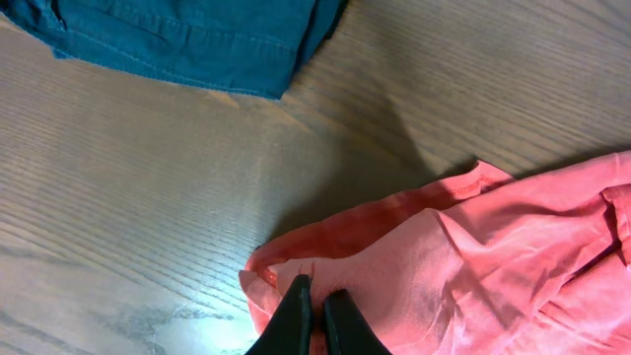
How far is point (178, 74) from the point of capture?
22.1cm

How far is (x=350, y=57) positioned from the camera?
309 millimetres

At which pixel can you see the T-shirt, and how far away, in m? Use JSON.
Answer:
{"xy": [473, 266], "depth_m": 0.268}

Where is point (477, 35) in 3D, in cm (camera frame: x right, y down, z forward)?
(15.9, -14.2, 31.6)

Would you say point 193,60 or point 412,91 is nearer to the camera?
point 193,60

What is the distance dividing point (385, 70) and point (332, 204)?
0.139 m

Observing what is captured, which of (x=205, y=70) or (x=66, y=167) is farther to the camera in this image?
(x=66, y=167)

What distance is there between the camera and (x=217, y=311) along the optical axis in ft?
0.942

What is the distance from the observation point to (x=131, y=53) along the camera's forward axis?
0.698 feet

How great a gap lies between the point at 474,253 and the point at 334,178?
0.136 meters

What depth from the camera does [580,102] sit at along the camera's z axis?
317mm

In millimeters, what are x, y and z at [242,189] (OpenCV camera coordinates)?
(-70, 11, 295)

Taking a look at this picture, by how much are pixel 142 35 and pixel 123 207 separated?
156 mm

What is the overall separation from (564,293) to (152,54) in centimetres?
38.2

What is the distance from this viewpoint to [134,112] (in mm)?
295

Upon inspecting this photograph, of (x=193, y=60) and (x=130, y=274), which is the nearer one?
(x=193, y=60)

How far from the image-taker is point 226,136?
0.978ft

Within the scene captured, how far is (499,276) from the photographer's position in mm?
270
